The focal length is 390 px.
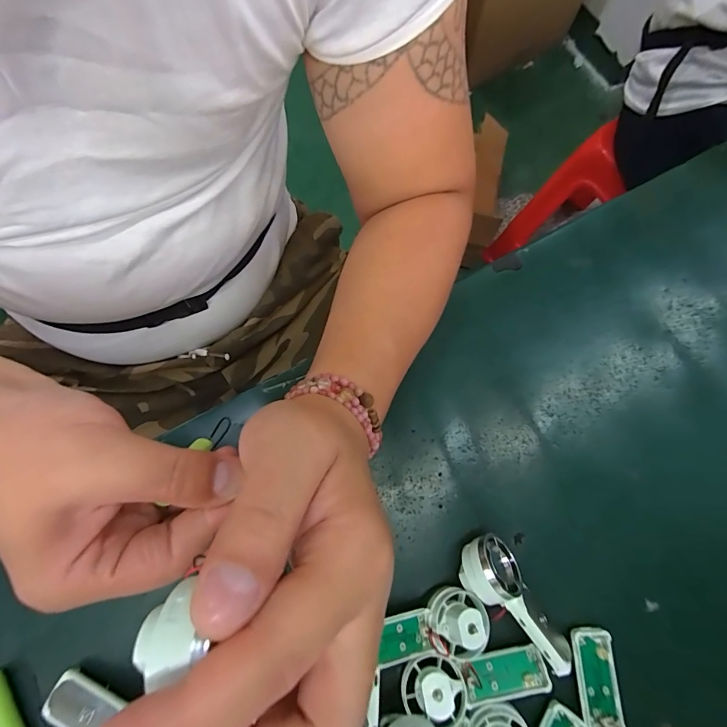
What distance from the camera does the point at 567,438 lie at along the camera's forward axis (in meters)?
0.308

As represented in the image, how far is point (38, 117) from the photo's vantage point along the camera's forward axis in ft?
0.637

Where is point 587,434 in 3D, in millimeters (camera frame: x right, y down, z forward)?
(178, 57, 310)

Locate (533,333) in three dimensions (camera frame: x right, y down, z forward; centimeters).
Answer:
(14.4, -2.6, 33.2)

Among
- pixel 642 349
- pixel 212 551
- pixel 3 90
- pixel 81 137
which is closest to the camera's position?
pixel 212 551

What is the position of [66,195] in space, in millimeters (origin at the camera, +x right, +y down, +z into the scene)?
(-173, -98, 228)

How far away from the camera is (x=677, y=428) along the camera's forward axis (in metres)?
0.312

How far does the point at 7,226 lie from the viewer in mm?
228

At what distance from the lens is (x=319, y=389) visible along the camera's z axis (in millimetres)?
200

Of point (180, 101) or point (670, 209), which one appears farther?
point (670, 209)

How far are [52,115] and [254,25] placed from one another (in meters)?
0.111

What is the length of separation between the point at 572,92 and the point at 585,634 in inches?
70.61

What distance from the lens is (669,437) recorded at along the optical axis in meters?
0.312

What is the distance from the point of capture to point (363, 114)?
9.45 inches

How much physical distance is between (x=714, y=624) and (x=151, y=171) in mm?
487

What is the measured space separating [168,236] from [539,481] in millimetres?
334

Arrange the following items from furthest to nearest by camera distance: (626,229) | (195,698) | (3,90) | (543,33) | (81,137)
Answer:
1. (543,33)
2. (626,229)
3. (81,137)
4. (3,90)
5. (195,698)

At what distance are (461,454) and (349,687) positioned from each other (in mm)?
198

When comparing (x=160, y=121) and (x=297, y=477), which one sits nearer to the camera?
(x=297, y=477)

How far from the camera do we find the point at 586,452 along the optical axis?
0.306 meters

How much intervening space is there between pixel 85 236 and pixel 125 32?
133mm

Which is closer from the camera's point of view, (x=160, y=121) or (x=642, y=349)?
(x=160, y=121)

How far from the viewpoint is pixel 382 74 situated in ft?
0.719
